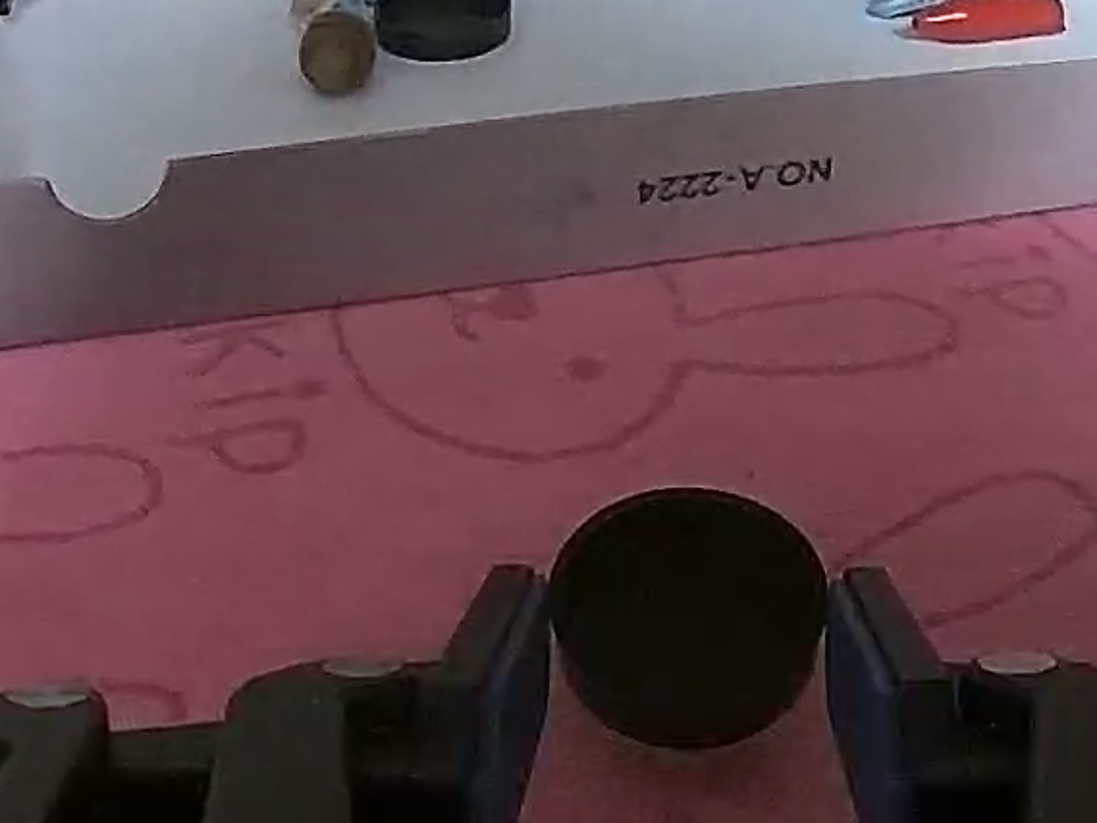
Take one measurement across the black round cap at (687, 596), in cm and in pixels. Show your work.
Physical size ≈ 3.1 cm
Opposite edges: (687, 488), (687, 750)
Size in pixels = 750 − 488 = 262 px
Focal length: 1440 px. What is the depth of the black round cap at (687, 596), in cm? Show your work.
Depth = focal length × physical size ÷ size in pixels = 1440 × 3.1 ÷ 262 = 17.0 cm
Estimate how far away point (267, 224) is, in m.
0.235
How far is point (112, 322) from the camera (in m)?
0.236
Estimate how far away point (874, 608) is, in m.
0.123
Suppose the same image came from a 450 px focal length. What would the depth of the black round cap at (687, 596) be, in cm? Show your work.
Depth = focal length × physical size ÷ size in pixels = 450 × 3.1 ÷ 262 = 5.3 cm
